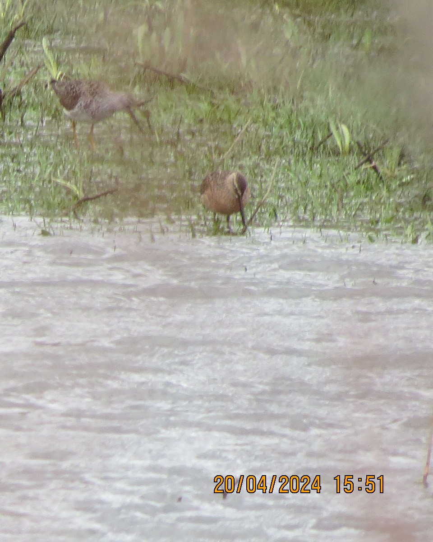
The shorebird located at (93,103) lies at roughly 241.1 cm from the camera.
